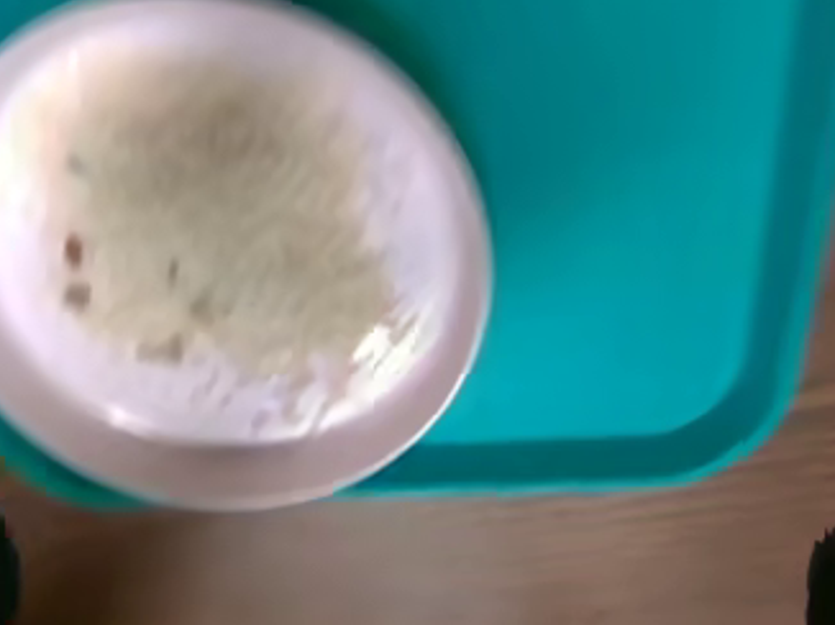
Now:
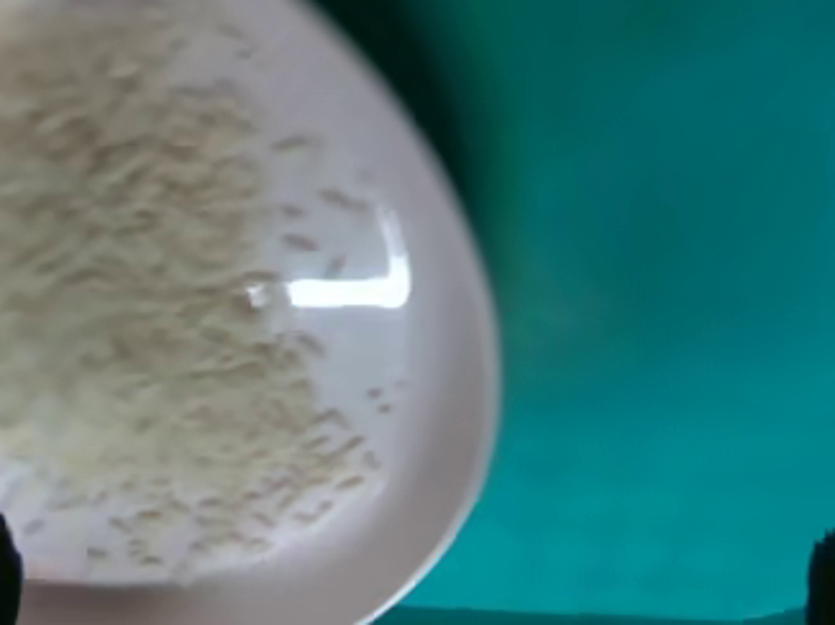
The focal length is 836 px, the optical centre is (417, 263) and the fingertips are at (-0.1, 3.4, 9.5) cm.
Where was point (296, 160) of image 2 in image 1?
[374, 149]
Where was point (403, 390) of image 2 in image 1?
[440, 277]
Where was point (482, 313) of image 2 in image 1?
[477, 220]
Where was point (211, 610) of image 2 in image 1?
[328, 446]
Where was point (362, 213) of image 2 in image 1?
[408, 174]
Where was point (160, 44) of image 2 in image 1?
[307, 96]
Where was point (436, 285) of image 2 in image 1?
[450, 208]
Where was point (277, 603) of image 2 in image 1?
[367, 434]
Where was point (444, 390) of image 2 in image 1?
[461, 273]
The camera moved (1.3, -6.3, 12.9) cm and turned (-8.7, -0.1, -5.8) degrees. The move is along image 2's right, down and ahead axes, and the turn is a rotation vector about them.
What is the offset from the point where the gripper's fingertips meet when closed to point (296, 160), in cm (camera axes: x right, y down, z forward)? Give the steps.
Same point in image 1: (374, 149)
Lens distortion: small
Without the rotation = (374, 149) rotated by (8.7, 0.1, 5.8) degrees = (393, 12)
Shift in y = 12 − 160 = -148 px
Pixels from centre = 12 − 263 = -251 px
Depth = (focal length × move down − pixels from centre × move ahead) ÷ shift = (836 × (-6.3) − (-251) × 12.9) ÷ (-148) = (-5266.8 − (-3237.9)) ÷ (-148) = -2028.9 ÷ (-148) = 13.7 cm
Right of the camera = (x − centre x) × depth ÷ focal length = (296 − 417) × 13.7 ÷ 836 = -2.0 cm
Down from the camera = (y − centre y) × depth ÷ focal length = (160 − 263) × 13.7 ÷ 836 = -1.7 cm
From the fingertips = (right, down, depth) − fingertips = (-2.0, -1.7, 13.7) − (-0.1, 3.4, 9.5) = (-1.9, -5.1, 4.2) cm
Between the fingers? no
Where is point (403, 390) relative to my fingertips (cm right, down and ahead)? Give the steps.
Same point in image 1: (440, 277)
Lens distortion: small
Without the rotation = (440, 277) rotated by (8.7, 0.1, 5.8) degrees = (447, 152)
Shift in y = 152 − 390 = -238 px
Pixels from centre = 152 − 263 = -111 px
Depth = (focal length × move down − pixels from centre × move ahead) ÷ shift = (836 × (-6.3) − (-111) × 12.9) ÷ (-238) = (-5266.8 − (-1431.9)) ÷ (-238) = -3834.9 ÷ (-238) = 16.1 cm
Right of the camera = (x − centre x) × depth ÷ focal length = (403 − 417) × 16.1 ÷ 836 = -0.3 cm
Down from the camera = (y − centre y) × depth ÷ focal length = (390 − 263) × 16.1 ÷ 836 = 2.4 cm
From the fingertips = (right, down, depth) − fingertips = (-0.3, 2.4, 16.1) − (-0.1, 3.4, 9.5) = (-0.2, -1.0, 6.6) cm
Between the fingers? no
